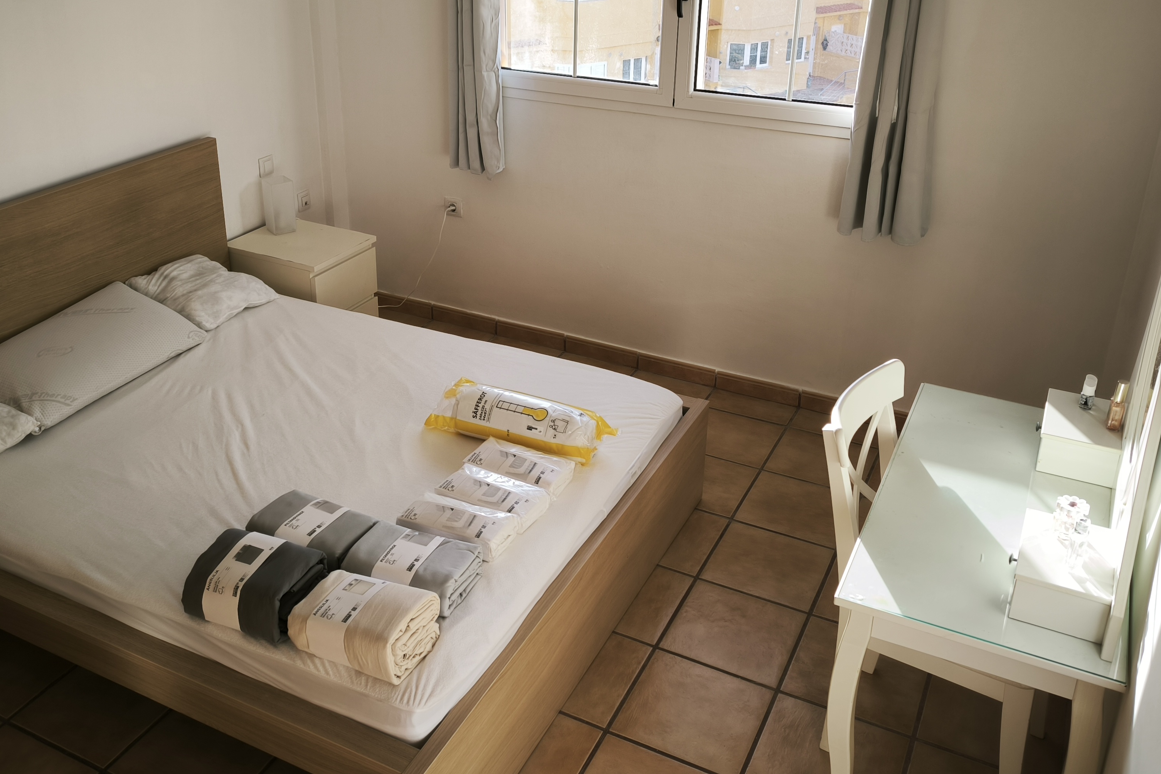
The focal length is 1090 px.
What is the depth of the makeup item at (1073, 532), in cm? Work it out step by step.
Opposite edges: (1070, 495), (1072, 569)
Real span ≈ 13.6 cm
Span in pixels = √((1072 - 1070)² + (569 - 495)²) = 74 px
Distance from the camera = focal length × real span / span in pixels = 1090 × 13.6 / 74 = 200.3 cm
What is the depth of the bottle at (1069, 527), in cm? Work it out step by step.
Opposite edges: (1071, 495), (1072, 569)
Real span ≈ 13.7 cm
Span in pixels = √((1072 - 1071)² + (569 - 495)²) = 74 px
Distance from the camera = focal length × real span / span in pixels = 1090 × 13.7 / 74 = 201.8 cm
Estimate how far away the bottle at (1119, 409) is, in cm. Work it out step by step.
Opposite edges: (1122, 380), (1113, 431)
Real span ≈ 11.7 cm
Span in pixels = √((1122 - 1113)² + (431 - 380)²) = 52 px
Distance from the camera = focal length × real span / span in pixels = 1090 × 11.7 / 52 = 245.2 cm
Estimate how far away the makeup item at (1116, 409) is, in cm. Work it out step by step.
Opposite edges: (1122, 380), (1113, 431)
Real span ≈ 11.6 cm
Span in pixels = √((1122 - 1113)² + (431 - 380)²) = 52 px
Distance from the camera = focal length × real span / span in pixels = 1090 × 11.6 / 52 = 243.2 cm
